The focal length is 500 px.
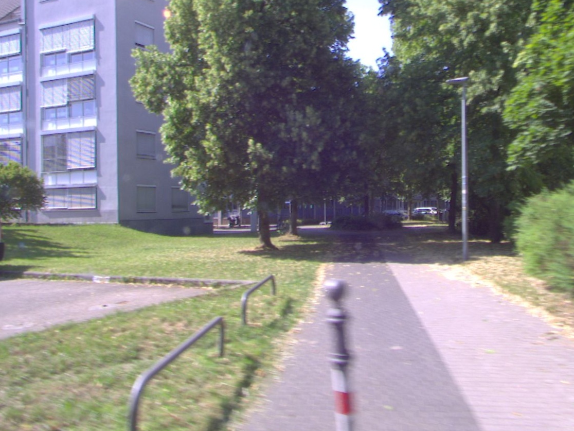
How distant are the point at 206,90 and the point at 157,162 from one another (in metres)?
17.3

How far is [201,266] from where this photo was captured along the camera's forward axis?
1265 centimetres

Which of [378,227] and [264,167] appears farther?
[378,227]

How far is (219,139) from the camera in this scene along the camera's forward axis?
48.6 feet

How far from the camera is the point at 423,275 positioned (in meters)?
10.5

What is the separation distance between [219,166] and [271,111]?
2.24 meters

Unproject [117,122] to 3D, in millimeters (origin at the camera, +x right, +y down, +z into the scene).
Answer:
(-9400, -5001, 29325)

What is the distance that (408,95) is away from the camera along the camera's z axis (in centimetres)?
1503

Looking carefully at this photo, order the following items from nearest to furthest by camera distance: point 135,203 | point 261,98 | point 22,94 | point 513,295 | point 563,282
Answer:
point 563,282 < point 513,295 < point 261,98 < point 135,203 < point 22,94

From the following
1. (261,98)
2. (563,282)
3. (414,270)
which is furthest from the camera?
(261,98)

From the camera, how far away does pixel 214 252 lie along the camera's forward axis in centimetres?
1708

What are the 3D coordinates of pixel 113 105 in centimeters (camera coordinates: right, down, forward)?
(-960, -596, 2939)

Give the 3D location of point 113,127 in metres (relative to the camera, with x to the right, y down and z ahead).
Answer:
(-9.63, -4.75, 29.43)

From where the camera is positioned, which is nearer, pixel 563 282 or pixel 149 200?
pixel 563 282

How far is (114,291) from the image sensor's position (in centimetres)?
944

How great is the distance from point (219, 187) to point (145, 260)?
9.79 ft

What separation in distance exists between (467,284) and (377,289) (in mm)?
1862

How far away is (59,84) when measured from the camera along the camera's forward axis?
3128 cm

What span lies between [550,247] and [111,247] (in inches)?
678

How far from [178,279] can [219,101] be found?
6.53 metres

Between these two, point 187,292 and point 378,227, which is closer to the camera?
point 187,292

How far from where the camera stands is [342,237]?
24991 millimetres

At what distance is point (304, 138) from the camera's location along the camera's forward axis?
1388 centimetres
